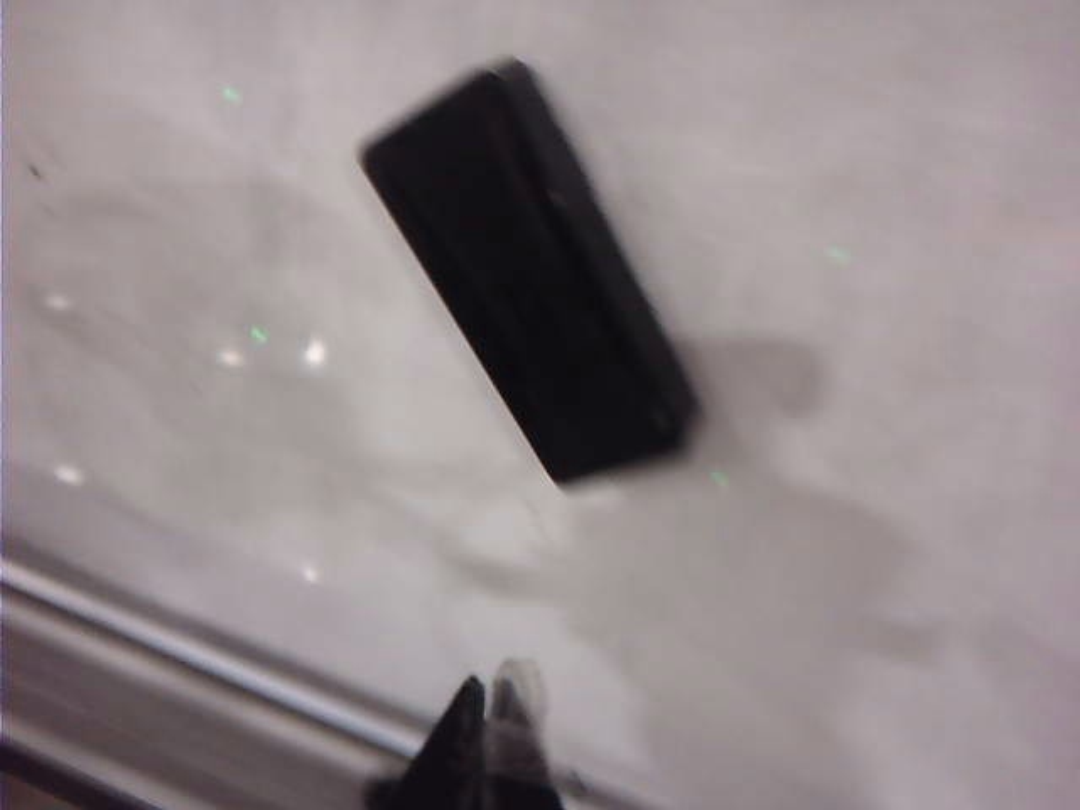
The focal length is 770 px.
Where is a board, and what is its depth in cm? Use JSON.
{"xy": [878, 252], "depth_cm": 20.6}
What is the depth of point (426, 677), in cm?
35.4
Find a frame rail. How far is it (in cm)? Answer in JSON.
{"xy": [186, 650], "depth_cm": 40.4}
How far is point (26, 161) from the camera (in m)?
0.271
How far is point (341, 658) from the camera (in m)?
0.367
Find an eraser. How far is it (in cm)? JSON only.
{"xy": [527, 270], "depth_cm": 22.7}
